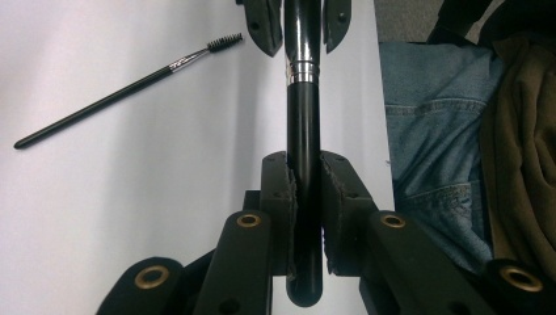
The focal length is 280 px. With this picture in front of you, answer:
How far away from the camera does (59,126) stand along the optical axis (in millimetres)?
191

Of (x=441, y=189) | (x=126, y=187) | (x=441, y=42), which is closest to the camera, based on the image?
(x=126, y=187)

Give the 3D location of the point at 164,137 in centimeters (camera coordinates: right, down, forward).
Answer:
(-7.5, -1.3, 19.0)

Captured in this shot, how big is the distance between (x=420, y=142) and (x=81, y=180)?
0.30 m

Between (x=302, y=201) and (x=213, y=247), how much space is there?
0.10 m

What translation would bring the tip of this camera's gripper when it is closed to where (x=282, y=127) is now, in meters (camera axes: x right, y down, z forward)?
(-0.007, -0.026, 0.078)

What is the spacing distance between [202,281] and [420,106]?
291mm

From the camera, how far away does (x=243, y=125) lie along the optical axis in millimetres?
191

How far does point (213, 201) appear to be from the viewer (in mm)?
179

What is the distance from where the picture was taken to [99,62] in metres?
0.20

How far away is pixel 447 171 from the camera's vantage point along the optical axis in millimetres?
264

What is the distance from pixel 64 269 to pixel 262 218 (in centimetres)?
16.8

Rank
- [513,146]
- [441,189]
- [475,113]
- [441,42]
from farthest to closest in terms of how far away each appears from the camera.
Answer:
[441,42] > [475,113] > [441,189] > [513,146]

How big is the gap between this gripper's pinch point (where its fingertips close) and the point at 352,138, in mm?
87

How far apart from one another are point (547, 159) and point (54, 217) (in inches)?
13.66

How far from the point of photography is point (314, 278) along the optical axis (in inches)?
3.60

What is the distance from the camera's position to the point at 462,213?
0.786 ft

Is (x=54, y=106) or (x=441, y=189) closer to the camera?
(x=54, y=106)

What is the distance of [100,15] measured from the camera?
0.702 ft

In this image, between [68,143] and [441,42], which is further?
[441,42]

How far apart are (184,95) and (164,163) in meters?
0.05

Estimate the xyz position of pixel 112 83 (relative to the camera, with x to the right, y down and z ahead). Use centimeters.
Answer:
(-11.7, -5.2, 20.0)

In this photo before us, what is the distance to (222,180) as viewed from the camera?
0.18 m

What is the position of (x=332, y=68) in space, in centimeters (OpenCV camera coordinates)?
(4.0, -6.2, 20.1)

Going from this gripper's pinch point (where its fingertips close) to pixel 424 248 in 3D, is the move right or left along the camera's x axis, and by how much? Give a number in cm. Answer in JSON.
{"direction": "right", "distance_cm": 2.1}

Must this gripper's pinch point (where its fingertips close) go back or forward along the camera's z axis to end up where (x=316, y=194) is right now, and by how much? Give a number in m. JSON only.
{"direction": "back", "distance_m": 0.018}

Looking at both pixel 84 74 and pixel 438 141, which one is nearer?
pixel 84 74
